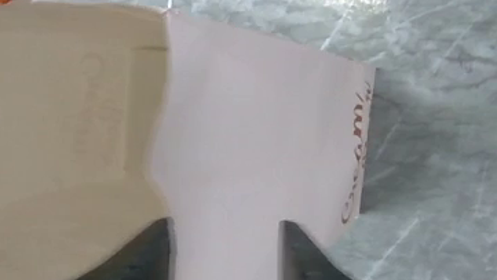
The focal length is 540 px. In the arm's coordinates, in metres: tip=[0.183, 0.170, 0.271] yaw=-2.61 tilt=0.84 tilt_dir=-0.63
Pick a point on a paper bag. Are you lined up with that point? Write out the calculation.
Paper bag: at (227, 142)
Where the gripper would land if it went straight down: (389, 153)
Error right in the image ~ -0.005 m
Error up in the image ~ 0.025 m
Image right, in the arm's axes = (cos(yaw), sin(yaw)) = (cos(-2.61), sin(-2.61)) = (-0.862, -0.507)
Image up, in the arm's axes = (-sin(yaw), cos(yaw)) = (0.507, -0.862)
Move = error right * image right + error up * image up = -0.005 * (-0.862, -0.507) + 0.025 * (0.507, -0.862) = (0.017, -0.019) m
Goal = tip + move = (0.183, 0.170) + (0.017, -0.019) = (0.200, 0.151) m
Distance to move = sqrt(0.017**2 + (-0.019)**2) = 0.025 m
Lined up (within 0.02 m)? 0.025 >= 0.02, so no
